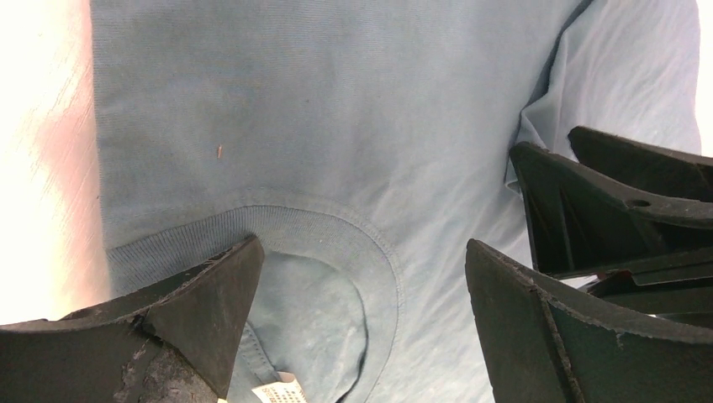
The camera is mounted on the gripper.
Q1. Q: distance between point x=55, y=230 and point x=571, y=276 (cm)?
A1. 21.4

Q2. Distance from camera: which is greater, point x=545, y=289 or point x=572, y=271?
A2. point x=572, y=271

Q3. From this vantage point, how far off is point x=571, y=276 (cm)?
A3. 18.2

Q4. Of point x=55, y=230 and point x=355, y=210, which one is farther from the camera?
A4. point x=355, y=210

